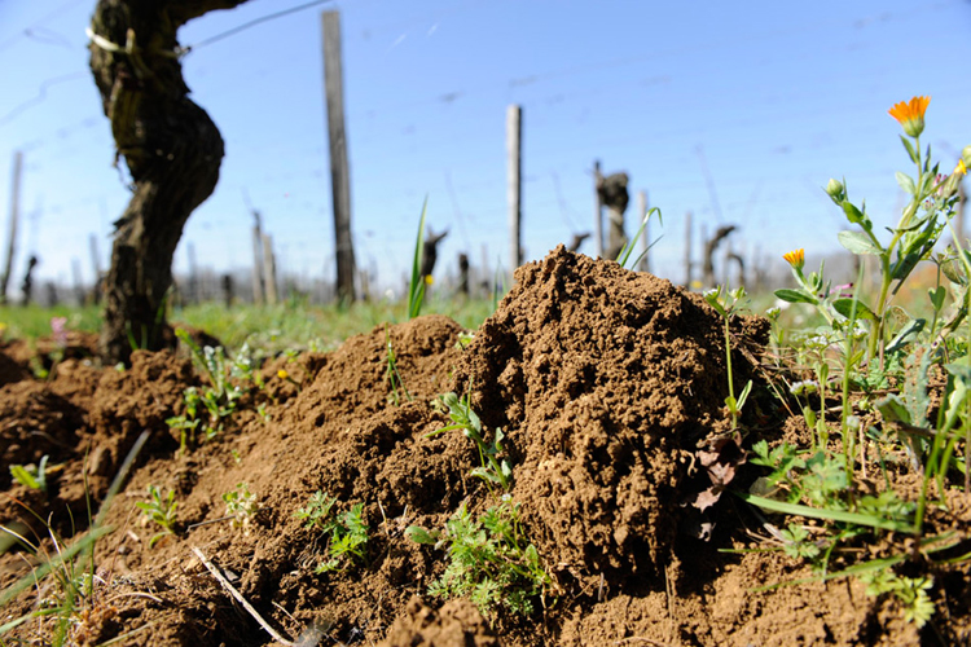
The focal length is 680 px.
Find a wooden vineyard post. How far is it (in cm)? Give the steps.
Pixel: (338, 157)
Edges: (330, 12), (346, 299)
Size in the image = √((346 - 330)² + (299 - 12)²) = 287 px
Real size ≈ 145.0 cm
Depth = focal length · real size / size in the image = 680 · 145.0 / 287 = 343.6 cm
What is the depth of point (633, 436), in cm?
72.1
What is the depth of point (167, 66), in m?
1.593
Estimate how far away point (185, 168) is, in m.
1.603
